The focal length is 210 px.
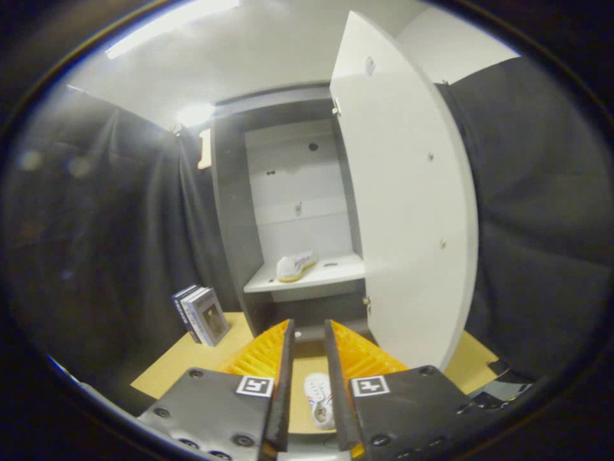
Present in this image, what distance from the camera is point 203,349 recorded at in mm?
267

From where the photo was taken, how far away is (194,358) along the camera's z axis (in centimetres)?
24.1

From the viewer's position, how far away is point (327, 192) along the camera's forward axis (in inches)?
15.15

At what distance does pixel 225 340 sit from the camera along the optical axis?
0.29 metres

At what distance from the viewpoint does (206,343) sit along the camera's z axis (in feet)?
0.91

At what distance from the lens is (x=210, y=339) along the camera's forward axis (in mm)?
273

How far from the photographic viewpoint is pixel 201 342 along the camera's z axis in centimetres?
28.0
